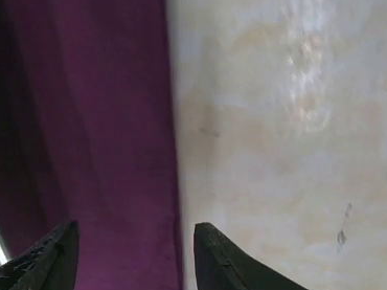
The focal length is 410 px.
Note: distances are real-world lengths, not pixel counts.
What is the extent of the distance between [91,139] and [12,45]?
46 millimetres

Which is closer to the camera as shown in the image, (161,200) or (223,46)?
(223,46)

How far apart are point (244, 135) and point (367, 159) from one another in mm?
51

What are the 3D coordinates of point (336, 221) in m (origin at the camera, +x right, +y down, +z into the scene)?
(0.062, 0.034, 0.186)

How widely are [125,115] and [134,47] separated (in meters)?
0.027

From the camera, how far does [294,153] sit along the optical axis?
0.564ft

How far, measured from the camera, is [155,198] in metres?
0.176

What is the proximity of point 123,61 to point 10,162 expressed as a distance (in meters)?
0.066

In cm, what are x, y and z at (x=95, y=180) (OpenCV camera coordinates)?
(-4.2, 1.5, 17.2)

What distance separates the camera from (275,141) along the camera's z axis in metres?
0.170

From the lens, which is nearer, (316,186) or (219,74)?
(219,74)

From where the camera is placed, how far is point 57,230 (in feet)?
0.426

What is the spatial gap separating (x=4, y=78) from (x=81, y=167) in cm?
4.6

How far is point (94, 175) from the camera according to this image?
17.1 centimetres

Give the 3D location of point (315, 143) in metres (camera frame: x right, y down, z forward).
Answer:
(0.048, -0.001, 0.170)

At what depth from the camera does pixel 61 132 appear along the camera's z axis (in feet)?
0.531

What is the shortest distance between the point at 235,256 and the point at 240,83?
7.3 centimetres

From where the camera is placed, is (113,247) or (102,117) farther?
(113,247)

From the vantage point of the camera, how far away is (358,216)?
18.4 centimetres

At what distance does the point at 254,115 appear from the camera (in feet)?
0.543

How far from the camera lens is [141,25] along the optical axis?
14.5 cm
